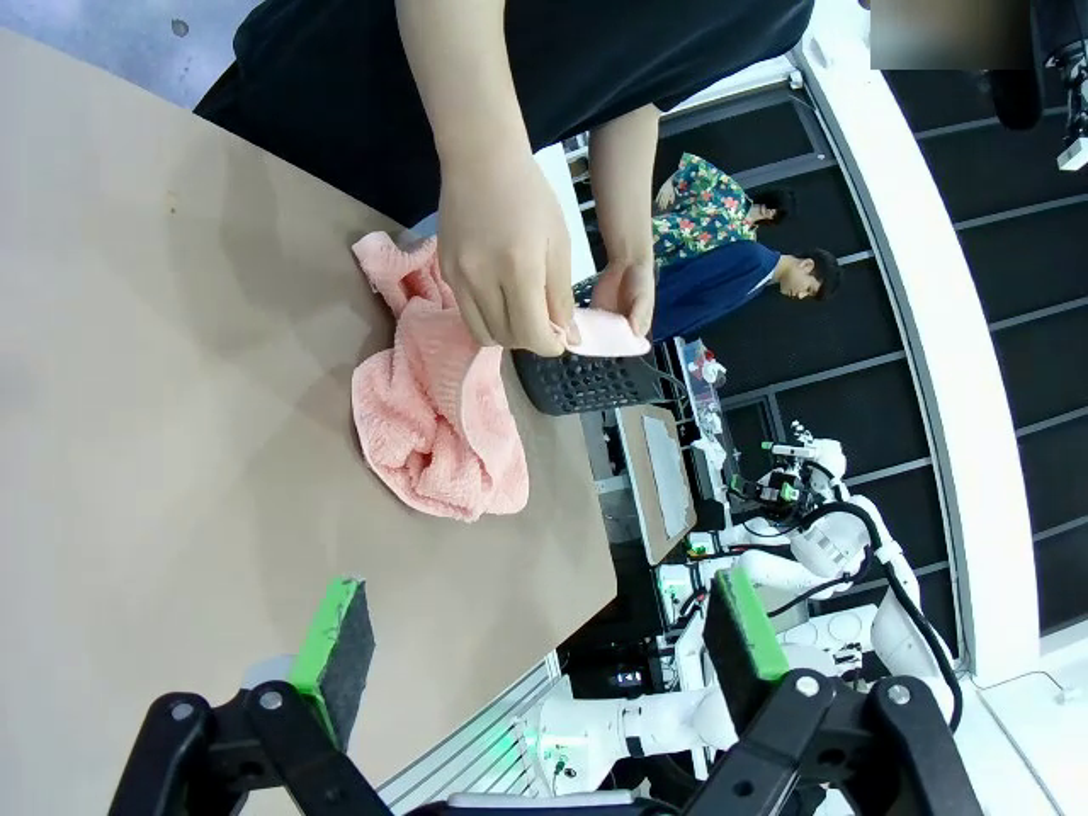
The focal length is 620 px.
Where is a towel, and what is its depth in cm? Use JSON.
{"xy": [446, 400], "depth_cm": 63.4}
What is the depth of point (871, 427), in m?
4.32
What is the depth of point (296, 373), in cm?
50.9
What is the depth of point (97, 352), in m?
0.32
